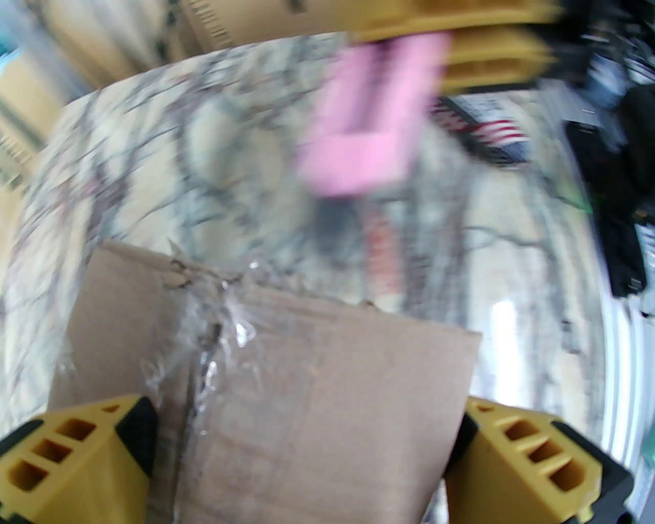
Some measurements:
To bring the fingertips to the blurred cutter at (x=363, y=133), the gripper must move 23 mm to the right, 72 mm up and 24 mm forward.
